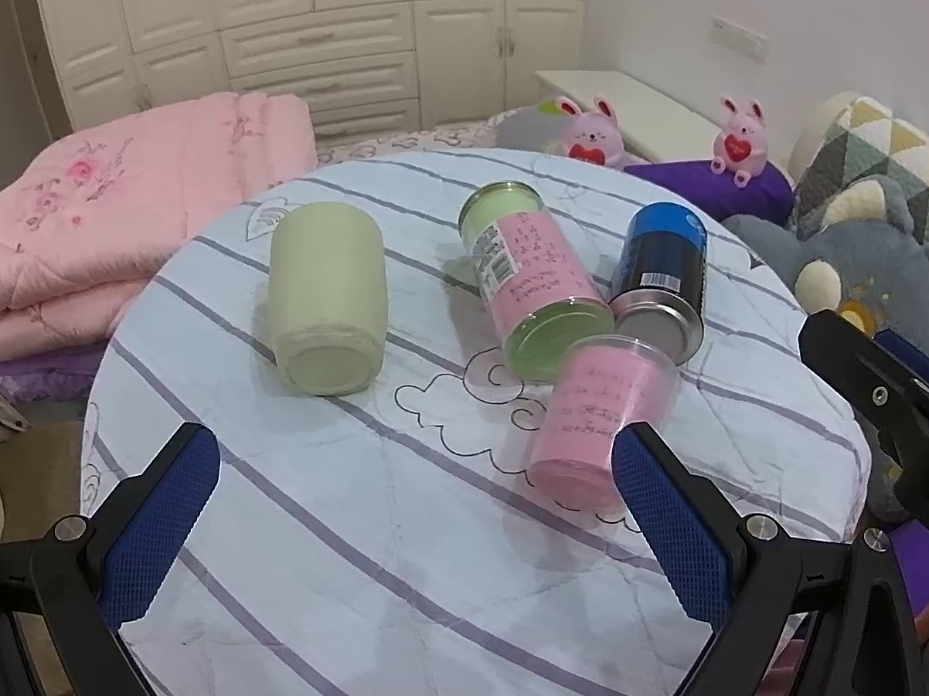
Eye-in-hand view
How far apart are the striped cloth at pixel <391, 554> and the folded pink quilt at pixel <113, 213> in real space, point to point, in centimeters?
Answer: about 89.1 centimeters
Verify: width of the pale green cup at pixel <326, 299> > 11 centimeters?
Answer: no
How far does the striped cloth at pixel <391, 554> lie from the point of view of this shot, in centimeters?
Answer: about 20.1 centimeters
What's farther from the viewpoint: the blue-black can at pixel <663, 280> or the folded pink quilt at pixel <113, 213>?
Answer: the folded pink quilt
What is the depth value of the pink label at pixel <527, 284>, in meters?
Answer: about 0.255 meters
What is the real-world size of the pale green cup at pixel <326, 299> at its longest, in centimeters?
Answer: about 12.1 centimeters
